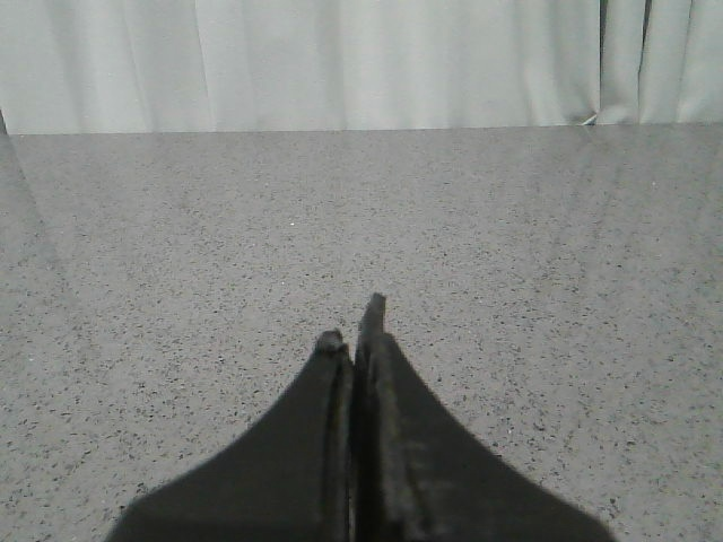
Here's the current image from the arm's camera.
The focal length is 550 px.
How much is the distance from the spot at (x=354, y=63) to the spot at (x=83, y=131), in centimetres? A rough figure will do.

That's roughly 40 centimetres.

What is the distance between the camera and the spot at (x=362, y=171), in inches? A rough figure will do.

The spot at (x=362, y=171) sits about 25 inches away.

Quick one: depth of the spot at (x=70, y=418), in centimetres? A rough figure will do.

33 centimetres or so.

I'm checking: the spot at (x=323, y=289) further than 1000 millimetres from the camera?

no

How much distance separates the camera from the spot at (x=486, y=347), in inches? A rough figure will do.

15 inches.

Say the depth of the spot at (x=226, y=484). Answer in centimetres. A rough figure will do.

Roughly 6 centimetres.

